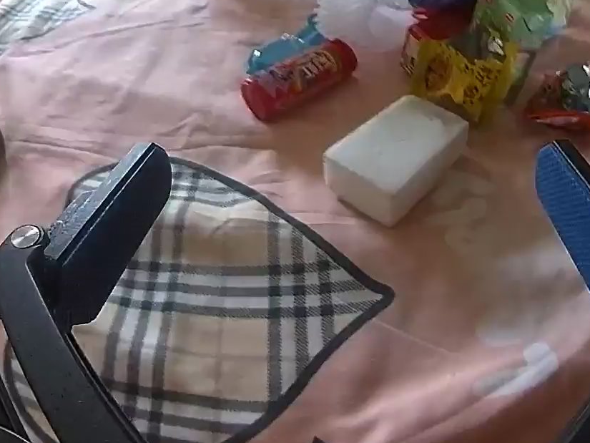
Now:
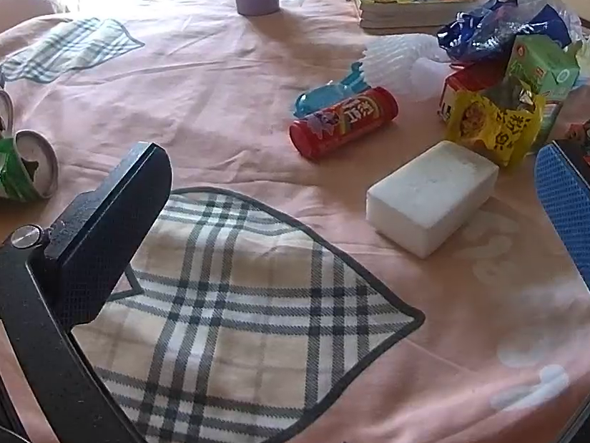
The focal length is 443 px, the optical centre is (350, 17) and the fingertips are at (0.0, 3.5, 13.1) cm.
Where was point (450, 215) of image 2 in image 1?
[418, 178]
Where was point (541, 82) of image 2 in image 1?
[511, 29]
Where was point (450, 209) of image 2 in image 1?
[418, 171]
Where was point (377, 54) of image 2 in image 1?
[333, 3]
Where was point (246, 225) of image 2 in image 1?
[198, 196]
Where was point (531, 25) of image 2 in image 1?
out of view
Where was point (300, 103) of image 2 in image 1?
[253, 59]
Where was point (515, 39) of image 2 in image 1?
out of view
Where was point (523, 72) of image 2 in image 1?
[492, 19]
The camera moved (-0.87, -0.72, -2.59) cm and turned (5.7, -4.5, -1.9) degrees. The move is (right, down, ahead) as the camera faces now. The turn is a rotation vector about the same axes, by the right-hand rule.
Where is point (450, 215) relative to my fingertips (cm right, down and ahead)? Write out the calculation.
In image 1: (418, 178)
Lens distortion: too large to triangulate
Depth by eye ≈ 23.1 cm
Right of the camera ≈ 5.7 cm
Down from the camera ≈ 11.3 cm
Offset = (right, down, depth) - fingertips = (5.7, 11.3, 23.1) - (0.0, 3.5, 13.1) = (5.7, 7.8, 10.0) cm
Would the fingertips close on that exact spot? no
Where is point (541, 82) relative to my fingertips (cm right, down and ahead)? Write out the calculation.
In image 1: (511, 29)
Lens distortion: too large to triangulate
Depth by eye ≈ 28.5 cm
Right of the camera ≈ 13.2 cm
Down from the camera ≈ 4.5 cm
Offset = (right, down, depth) - fingertips = (13.2, 4.5, 28.5) - (0.0, 3.5, 13.1) = (13.2, 1.0, 15.4) cm
Would the fingertips close on that exact spot? no
